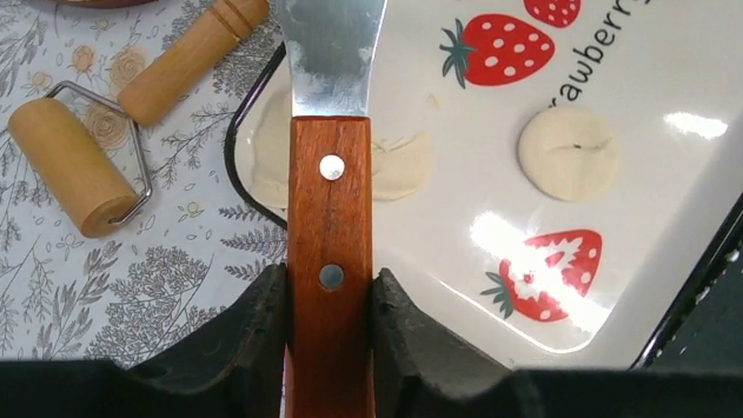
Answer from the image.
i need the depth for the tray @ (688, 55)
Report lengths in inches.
11.0 in
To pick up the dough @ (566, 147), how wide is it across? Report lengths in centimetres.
5.4 cm
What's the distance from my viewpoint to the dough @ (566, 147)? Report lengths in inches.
11.2 in
